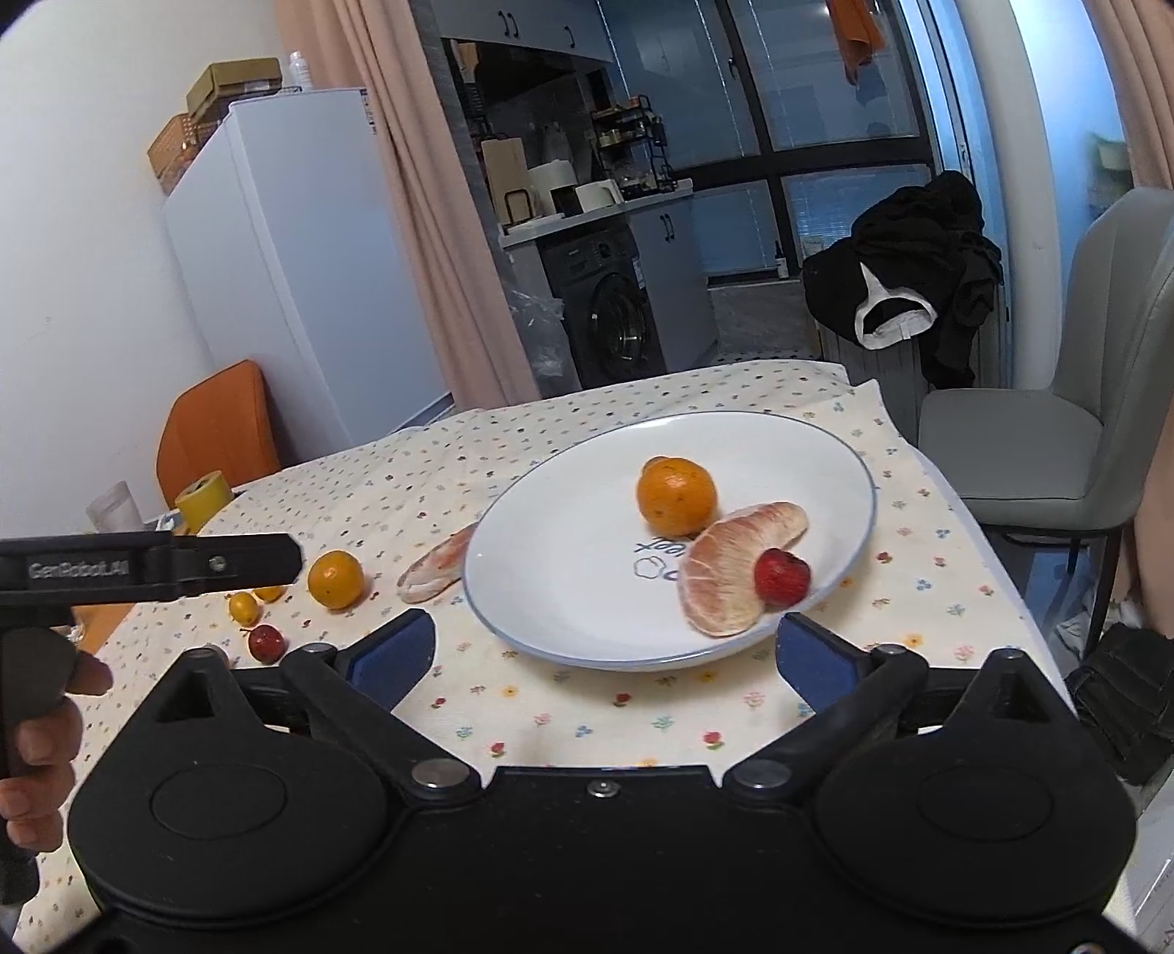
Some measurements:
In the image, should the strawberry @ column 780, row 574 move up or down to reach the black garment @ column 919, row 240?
Up.
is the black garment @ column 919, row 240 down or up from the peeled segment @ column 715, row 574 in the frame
Up.
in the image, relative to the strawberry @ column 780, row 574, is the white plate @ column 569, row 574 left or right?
Left.
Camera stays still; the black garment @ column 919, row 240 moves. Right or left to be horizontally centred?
Left.
